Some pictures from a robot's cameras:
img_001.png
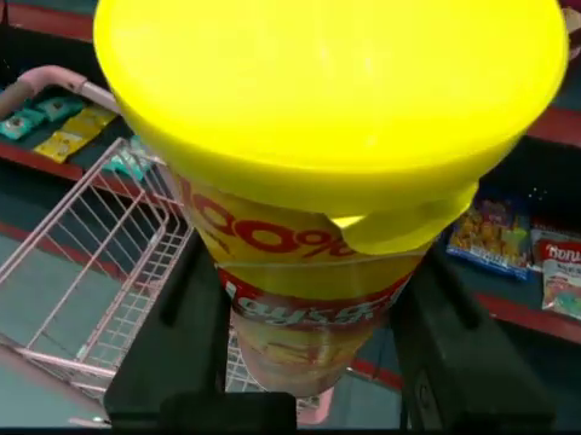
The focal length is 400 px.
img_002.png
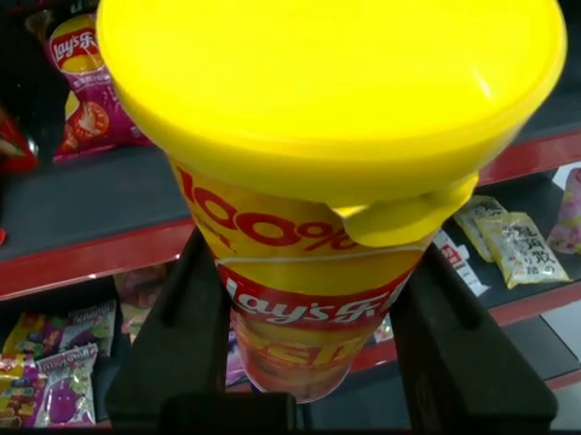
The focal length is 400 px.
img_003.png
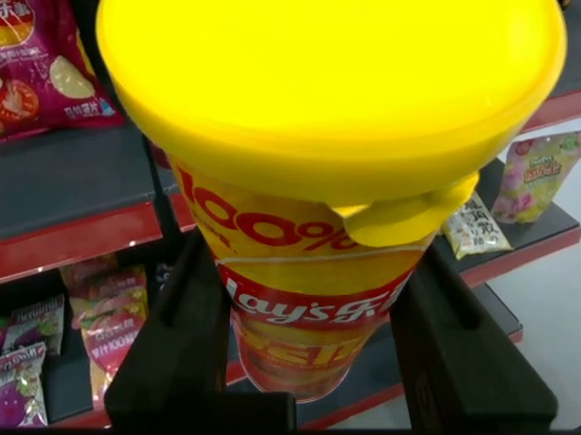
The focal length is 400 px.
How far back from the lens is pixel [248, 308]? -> ~86 millimeters
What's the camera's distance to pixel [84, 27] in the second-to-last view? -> ~476 millimeters
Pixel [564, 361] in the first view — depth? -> ~1177 millimeters
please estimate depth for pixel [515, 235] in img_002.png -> ~896 millimeters
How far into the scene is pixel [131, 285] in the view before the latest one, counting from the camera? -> ~853 millimeters
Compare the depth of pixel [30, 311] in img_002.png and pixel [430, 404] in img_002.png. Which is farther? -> Pixel [30, 311] in img_002.png
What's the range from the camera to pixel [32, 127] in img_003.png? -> ~465 millimeters
